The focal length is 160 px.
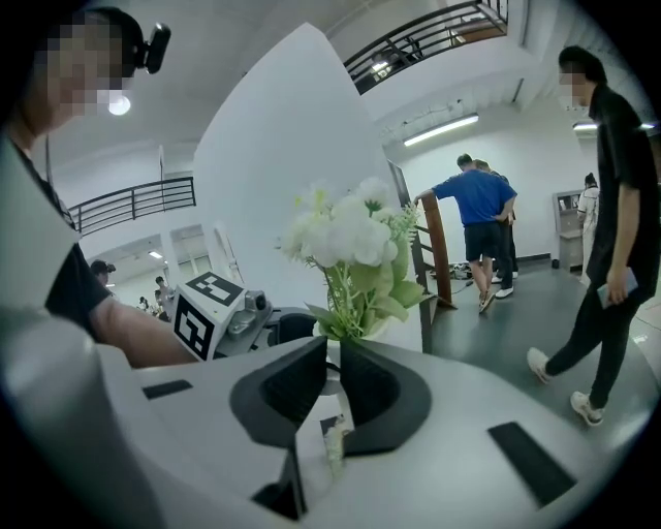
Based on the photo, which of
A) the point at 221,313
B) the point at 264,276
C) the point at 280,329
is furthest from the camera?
the point at 264,276

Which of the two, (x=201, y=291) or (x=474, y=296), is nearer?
(x=201, y=291)

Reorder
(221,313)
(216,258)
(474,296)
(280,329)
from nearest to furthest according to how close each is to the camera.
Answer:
(221,313) → (280,329) → (474,296) → (216,258)

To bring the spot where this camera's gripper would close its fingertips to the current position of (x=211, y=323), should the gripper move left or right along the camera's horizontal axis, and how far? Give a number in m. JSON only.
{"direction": "left", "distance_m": 0.098}

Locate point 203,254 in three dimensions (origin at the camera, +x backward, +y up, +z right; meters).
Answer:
(-3.430, 0.140, -3.433)

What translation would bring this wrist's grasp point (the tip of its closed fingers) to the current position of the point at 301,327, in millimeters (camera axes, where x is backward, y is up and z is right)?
(-91, -38, -37)

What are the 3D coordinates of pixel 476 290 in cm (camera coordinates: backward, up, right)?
(-169.4, -43.2, 200.1)

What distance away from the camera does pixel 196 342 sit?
109mm

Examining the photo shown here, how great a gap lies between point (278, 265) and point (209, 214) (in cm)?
178.0

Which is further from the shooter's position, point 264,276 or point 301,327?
point 264,276

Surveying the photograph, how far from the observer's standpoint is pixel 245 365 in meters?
0.060

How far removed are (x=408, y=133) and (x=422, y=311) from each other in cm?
303.0

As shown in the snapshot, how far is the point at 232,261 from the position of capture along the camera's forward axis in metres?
1.339

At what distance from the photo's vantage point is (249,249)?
0.987m

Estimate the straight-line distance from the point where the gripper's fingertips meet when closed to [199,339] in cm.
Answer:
11.8

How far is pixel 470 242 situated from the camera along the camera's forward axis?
1373 millimetres

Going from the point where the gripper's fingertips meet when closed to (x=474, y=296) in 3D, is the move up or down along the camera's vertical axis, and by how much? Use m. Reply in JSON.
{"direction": "down", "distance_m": 0.426}

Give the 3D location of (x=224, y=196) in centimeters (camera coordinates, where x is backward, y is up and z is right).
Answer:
(-110.7, 53.5, -92.0)

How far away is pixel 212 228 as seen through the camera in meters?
1.710

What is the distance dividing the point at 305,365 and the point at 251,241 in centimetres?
100.7

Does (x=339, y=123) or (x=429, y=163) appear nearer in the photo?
(x=339, y=123)

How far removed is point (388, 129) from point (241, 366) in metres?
2.992

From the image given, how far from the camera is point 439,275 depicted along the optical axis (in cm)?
169.6

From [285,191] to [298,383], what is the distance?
0.623 meters

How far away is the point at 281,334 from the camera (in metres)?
0.181

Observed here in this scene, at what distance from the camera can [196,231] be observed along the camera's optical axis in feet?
10.345

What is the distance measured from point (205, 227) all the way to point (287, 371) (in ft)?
10.425
